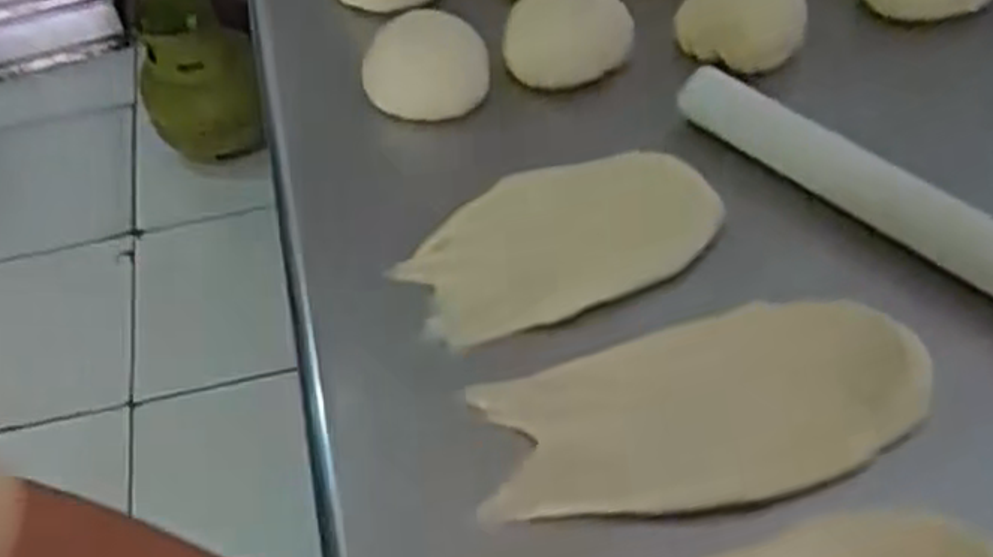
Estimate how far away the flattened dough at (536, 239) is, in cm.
54.9
